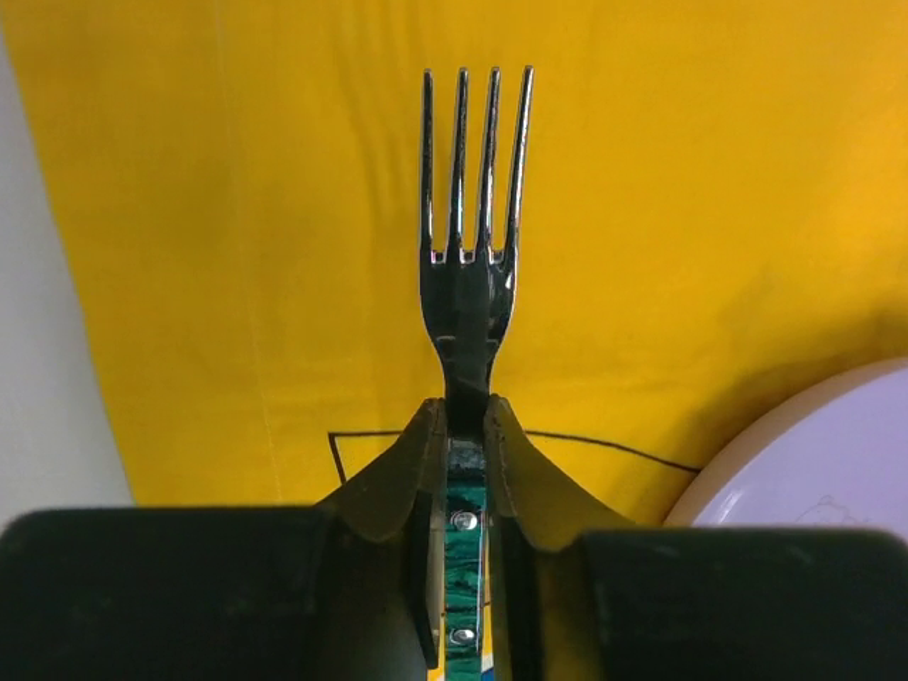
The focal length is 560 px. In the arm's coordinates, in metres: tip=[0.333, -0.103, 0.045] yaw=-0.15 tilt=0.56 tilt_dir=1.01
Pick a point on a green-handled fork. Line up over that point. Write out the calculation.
Green-handled fork: pixel (468, 298)
Where the gripper would land: (464, 412)
Offset right in the picture: about -0.001 m
Offset up in the picture: about 0.034 m
Picture right, in the arm's axes = (cos(yaw), sin(yaw)) = (cos(-0.15), sin(-0.15)) = (0.989, -0.149)
Picture up, in the arm's axes = (-sin(yaw), cos(yaw)) = (0.149, 0.989)
Move = offset right * picture right + offset up * picture up = -0.001 * (0.989, -0.149) + 0.034 * (0.149, 0.989) = (0.004, 0.034) m
Target = tip + move = (0.333, -0.103) + (0.004, 0.034) = (0.337, -0.069) m
Length of the move = sqrt(0.004^2 + 0.034^2) = 0.034 m
Lined up before the move (within 0.02 m)? 0.034 >= 0.02, so no
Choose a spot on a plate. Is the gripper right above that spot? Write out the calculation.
Plate: pixel (809, 468)
Where the gripper would land: (464, 412)
Offset right in the picture: about 0.147 m
Offset up in the picture: about -0.058 m
Picture right, in the arm's axes = (cos(yaw), sin(yaw)) = (cos(-0.15), sin(-0.15)) = (0.989, -0.149)
Picture up, in the arm's axes = (-sin(yaw), cos(yaw)) = (0.149, 0.989)
Move = offset right * picture right + offset up * picture up = 0.147 * (0.989, -0.149) + (-0.058) * (0.149, 0.989) = (0.137, -0.079) m
Target = tip + move = (0.333, -0.103) + (0.137, -0.079) = (0.470, -0.182) m
Length of the move = sqrt(0.137^2 + (-0.079)^2) = 0.158 m
Lined up (within 0.02 m)? 0.158 >= 0.02, so no
